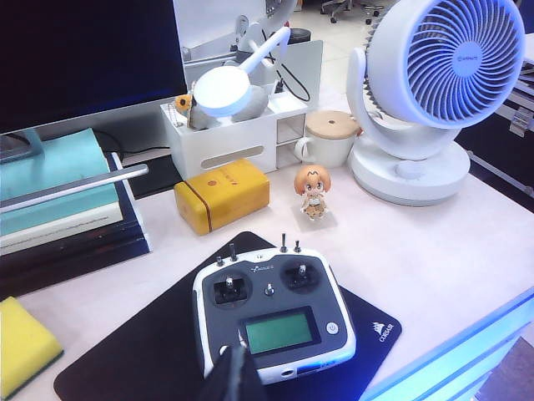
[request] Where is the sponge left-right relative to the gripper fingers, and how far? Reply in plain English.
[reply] 26.9 centimeters to the left, approximately.
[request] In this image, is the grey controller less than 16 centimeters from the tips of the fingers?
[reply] No.
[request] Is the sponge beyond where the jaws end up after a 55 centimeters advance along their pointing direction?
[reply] No.
